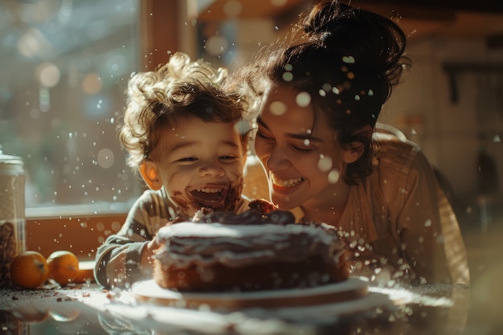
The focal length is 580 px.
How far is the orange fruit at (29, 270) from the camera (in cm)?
82.6
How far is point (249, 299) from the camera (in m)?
0.52
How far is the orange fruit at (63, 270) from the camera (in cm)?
89.5
